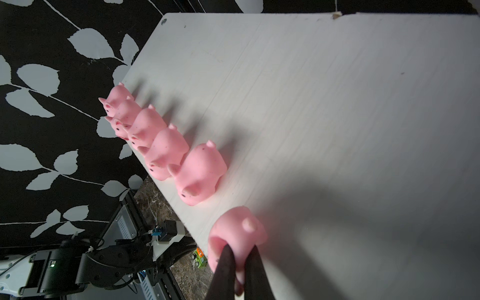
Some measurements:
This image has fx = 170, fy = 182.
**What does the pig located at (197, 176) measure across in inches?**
about 1.5 in

